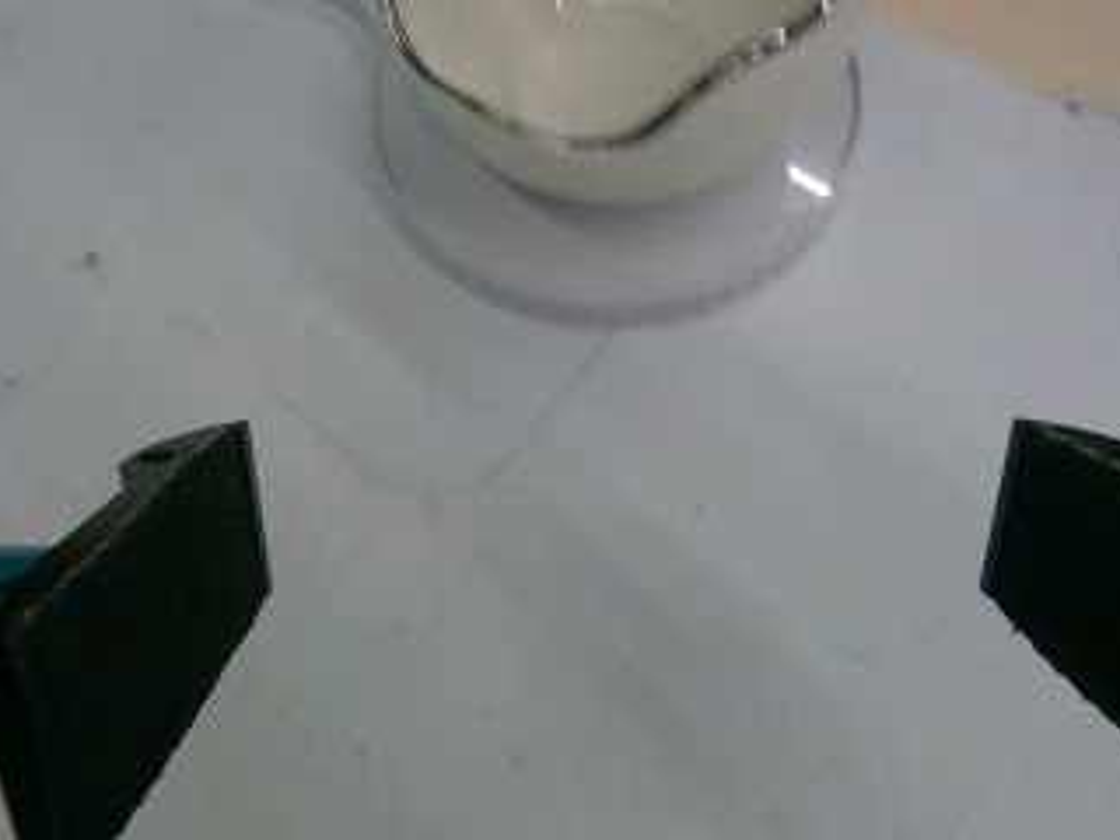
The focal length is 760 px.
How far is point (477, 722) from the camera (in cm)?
21.3
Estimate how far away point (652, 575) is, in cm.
22.3
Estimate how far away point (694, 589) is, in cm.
22.0
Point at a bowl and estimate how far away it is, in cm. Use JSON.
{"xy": [617, 99], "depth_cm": 25.8}
